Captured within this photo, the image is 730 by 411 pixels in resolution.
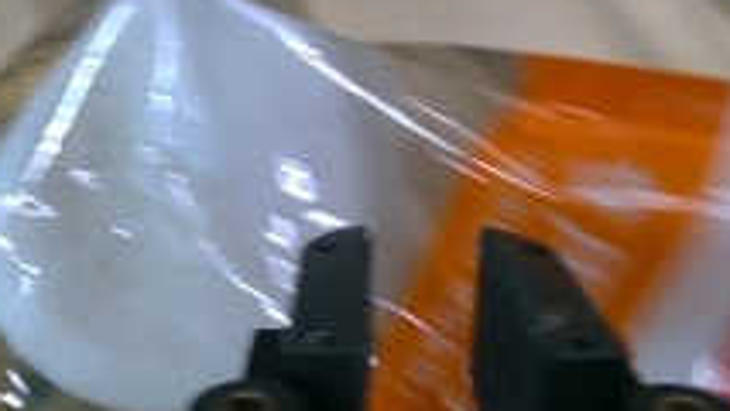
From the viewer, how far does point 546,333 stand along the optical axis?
0.073 m

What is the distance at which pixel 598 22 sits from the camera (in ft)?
0.606

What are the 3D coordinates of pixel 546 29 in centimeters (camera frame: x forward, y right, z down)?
(18.5, 4.4, -4.3)

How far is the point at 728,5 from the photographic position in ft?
0.595

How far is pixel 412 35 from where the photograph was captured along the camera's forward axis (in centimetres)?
18.6

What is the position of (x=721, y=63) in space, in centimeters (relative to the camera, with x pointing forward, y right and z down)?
(17.7, 8.3, -3.3)

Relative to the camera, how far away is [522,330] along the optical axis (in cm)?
7.7

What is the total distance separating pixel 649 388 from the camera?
2.73 inches

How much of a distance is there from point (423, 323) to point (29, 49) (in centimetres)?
12.4

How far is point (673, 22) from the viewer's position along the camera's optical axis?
18.3 centimetres

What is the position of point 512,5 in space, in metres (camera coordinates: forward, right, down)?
(0.189, 0.037, -0.050)

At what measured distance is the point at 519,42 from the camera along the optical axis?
0.600ft

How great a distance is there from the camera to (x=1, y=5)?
0.199m

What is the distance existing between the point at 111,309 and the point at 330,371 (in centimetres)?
8.2
